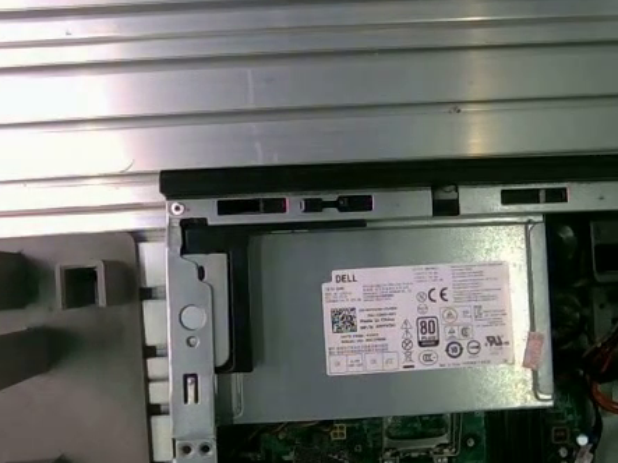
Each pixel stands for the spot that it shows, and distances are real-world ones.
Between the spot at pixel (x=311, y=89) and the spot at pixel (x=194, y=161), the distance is 9.6 centimeters.
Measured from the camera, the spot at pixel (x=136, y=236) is 37.6 centimeters away.
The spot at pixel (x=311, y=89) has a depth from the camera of 39.0 centimeters.
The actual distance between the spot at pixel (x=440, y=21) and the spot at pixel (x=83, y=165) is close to 27.0 centimeters.
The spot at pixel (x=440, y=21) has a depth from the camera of 40.0 centimeters.
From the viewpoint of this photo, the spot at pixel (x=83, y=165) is 37.7 centimeters away.
